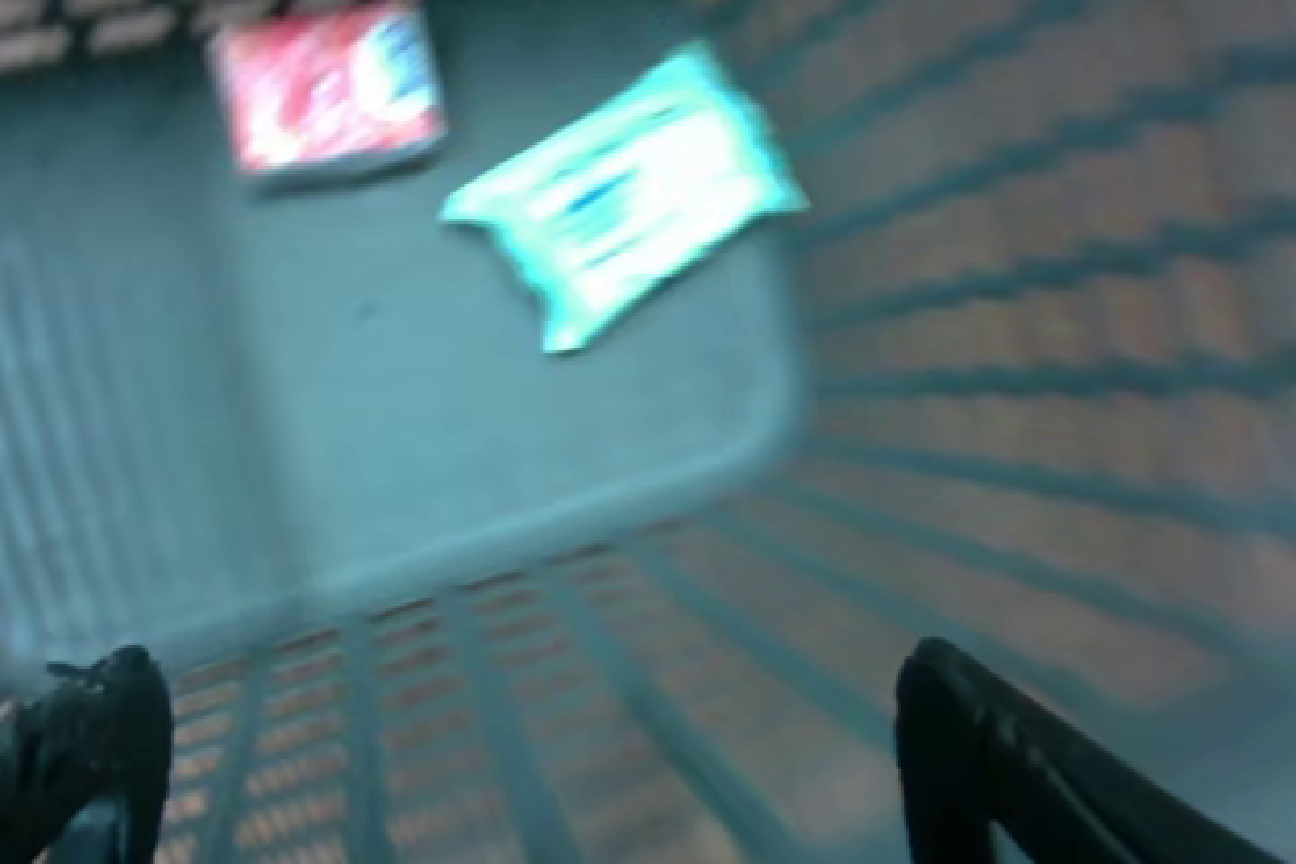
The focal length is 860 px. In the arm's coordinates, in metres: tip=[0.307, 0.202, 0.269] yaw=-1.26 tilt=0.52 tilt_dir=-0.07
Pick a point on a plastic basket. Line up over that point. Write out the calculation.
Plastic basket: at (1041, 459)
Spot straight below the gripper: (419, 491)
Offset right in the picture ≈ 0.177 m
Offset up in the picture ≈ 0.019 m
Picture right, in the arm's axes = (cos(yaw), sin(yaw)) = (cos(-1.26), sin(-1.26)) = (0.306, -0.952)
Picture up, in the arm's axes = (-sin(yaw), cos(yaw)) = (0.952, 0.306)
Move = offset right × picture right + offset up × picture up = 0.177 × (0.306, -0.952) + 0.019 × (0.952, 0.306) = (0.072, -0.163) m
Goal = tip + move = (0.307, 0.202) + (0.072, -0.163) = (0.379, 0.039) m
Length of the move = √(0.072² + (-0.163)²) = 0.178 m
Already lined up (within 0.02 m)? 0.178 ≥ 0.02, so no
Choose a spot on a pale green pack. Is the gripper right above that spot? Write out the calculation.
Pale green pack: at (609, 206)
Spot straight below the gripper: (419, 491)
Offset right in the picture ≈ 0.072 m
Offset up in the picture ≈ 0.114 m
Picture right, in the arm's axes = (cos(yaw), sin(yaw)) = (cos(-1.26), sin(-1.26)) = (0.306, -0.952)
Picture up, in the arm's axes = (-sin(yaw), cos(yaw)) = (0.952, 0.306)
Move = offset right × picture right + offset up × picture up = 0.072 × (0.306, -0.952) + 0.114 × (0.952, 0.306) = (0.131, -0.034) m
Goal = tip + move = (0.307, 0.202) + (0.131, -0.034) = (0.438, 0.168) m
Length of the move = √(0.131² + (-0.034)²) = 0.135 m
Lined up (within 0.02 m)? 0.135 ≥ 0.02, so no
